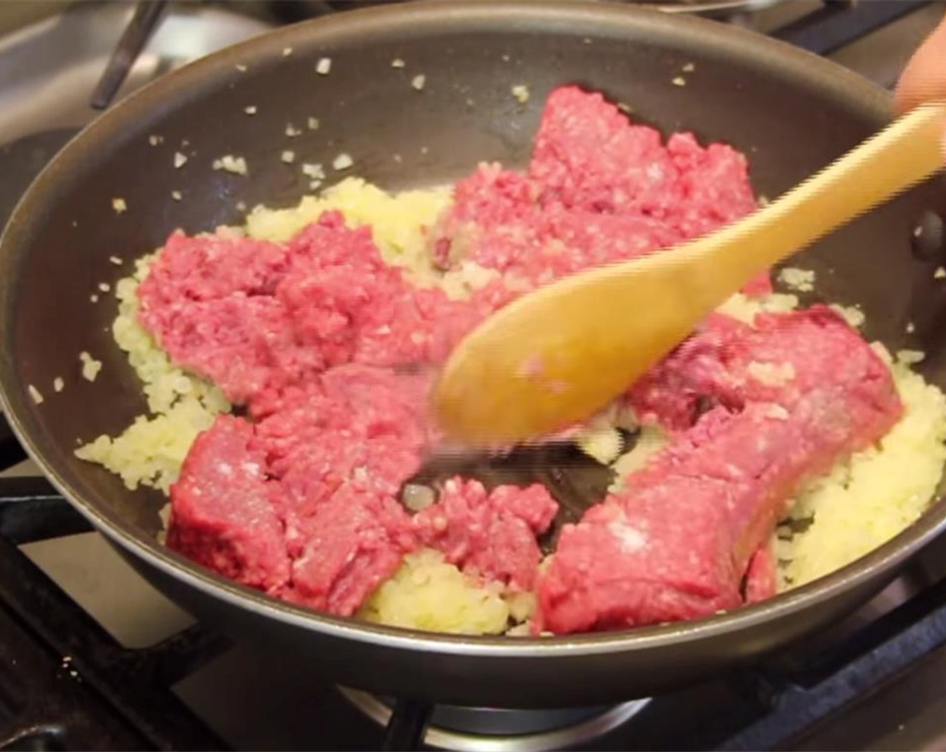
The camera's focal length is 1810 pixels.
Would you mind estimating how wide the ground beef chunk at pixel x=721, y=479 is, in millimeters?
47

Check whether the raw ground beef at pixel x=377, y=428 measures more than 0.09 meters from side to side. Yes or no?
yes

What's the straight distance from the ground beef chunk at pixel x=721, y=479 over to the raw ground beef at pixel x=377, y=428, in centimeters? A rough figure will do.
10

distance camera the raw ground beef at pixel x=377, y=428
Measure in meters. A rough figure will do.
0.50

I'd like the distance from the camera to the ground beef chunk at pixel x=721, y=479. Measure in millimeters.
470

